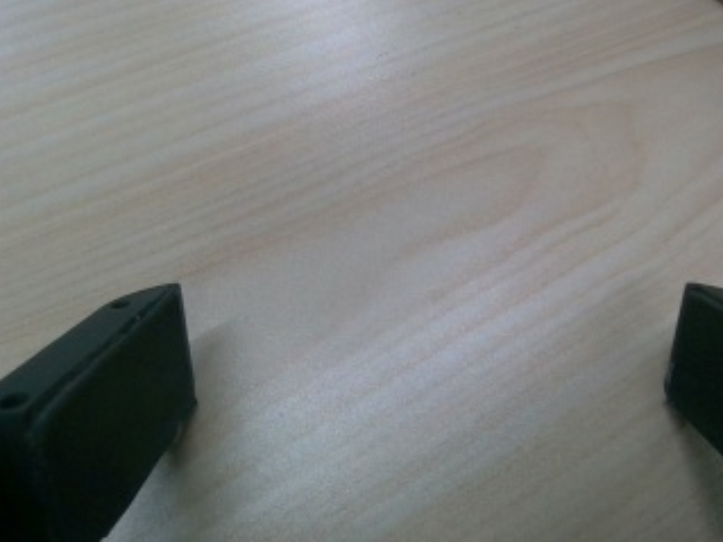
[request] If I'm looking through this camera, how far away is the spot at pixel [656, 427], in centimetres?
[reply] 11.5 centimetres.
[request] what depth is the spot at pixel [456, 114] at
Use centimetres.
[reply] 15.5 centimetres.
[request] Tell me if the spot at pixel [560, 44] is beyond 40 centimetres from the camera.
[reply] No.
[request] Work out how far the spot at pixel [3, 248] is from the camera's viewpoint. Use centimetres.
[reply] 13.8 centimetres.
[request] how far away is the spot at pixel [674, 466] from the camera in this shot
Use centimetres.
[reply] 11.2 centimetres.
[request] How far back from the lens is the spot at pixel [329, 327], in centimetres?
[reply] 12.7 centimetres.
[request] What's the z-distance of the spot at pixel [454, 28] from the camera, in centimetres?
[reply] 17.1 centimetres.
